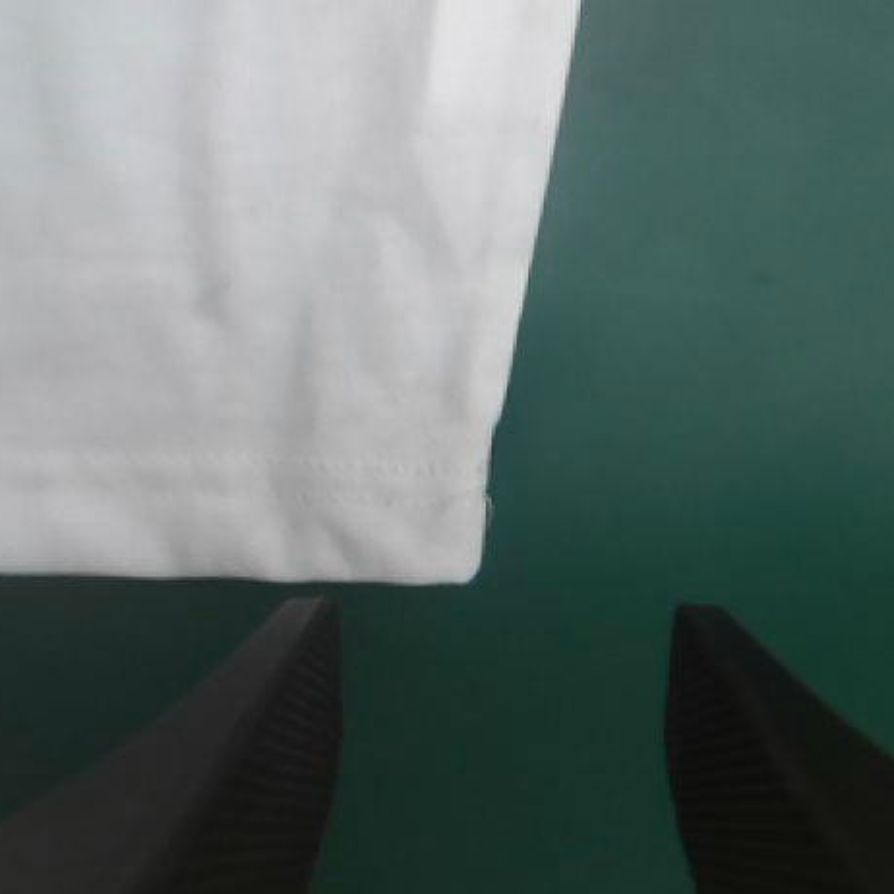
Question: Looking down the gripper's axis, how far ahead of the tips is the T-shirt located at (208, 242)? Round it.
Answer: 6 cm.

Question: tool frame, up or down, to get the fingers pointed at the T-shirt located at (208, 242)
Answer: Up.

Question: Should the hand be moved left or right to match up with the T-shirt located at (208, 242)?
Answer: Left.

